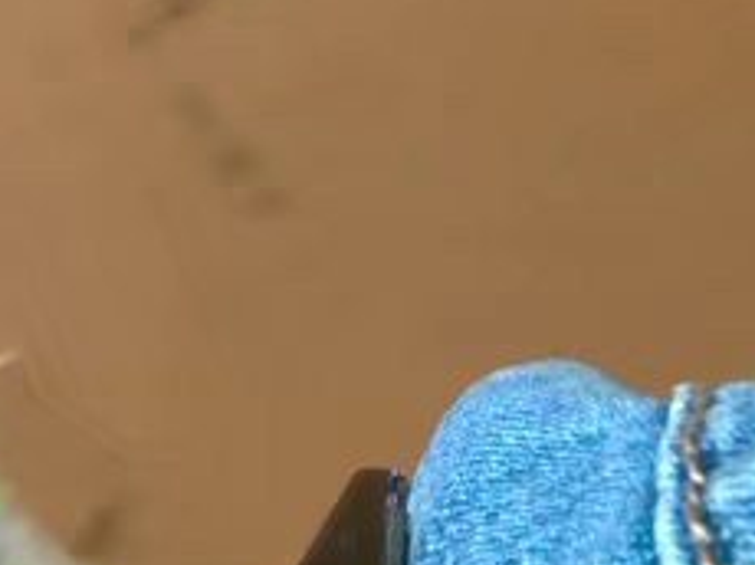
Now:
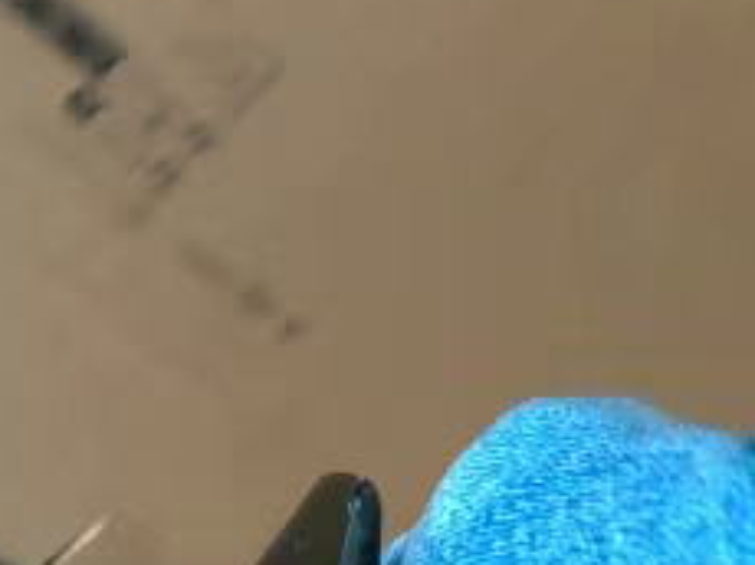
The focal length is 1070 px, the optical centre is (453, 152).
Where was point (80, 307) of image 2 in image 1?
[49, 120]
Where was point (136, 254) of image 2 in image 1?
[123, 80]
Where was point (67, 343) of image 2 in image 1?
[24, 155]
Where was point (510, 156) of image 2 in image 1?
[529, 83]
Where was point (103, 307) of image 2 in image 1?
[73, 127]
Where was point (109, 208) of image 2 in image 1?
[110, 24]
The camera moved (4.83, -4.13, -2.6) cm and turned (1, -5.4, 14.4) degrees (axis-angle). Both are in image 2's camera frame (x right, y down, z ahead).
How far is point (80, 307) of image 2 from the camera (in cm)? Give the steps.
Same point in image 1: (49, 120)
Lens distortion: small
Without the rotation = (49, 120) rotated by (-1, 5.4, -14.4) degrees = (166, 225)
Shift in x = 166 − 80 = 86 px
Pixels from centre = 166 − 453 = -287 px
Depth = (focal length × move right − pixels from centre × move ahead) / shift = (1070 × 4.83 − (-287) × (-2.6)) / 86 = (5168.1 − 746.2) / 86 = 4421.9 / 86 = 51.4 cm
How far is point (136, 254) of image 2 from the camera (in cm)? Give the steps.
Same point in image 1: (123, 80)
Lens distortion: small
Without the rotation = (123, 80) rotated by (-1, 5.4, -14.4) degrees = (225, 170)
Shift in x = 225 − 136 = 89 px
Pixels from centre = 225 − 453 = -228 px
Depth = (focal length × move right − pixels from centre × move ahead) / shift = (1070 × 4.83 − (-228) × (-2.6)) / 89 = (5168.1 − 592.8) / 89 = 4575.3 / 89 = 51.4 cm
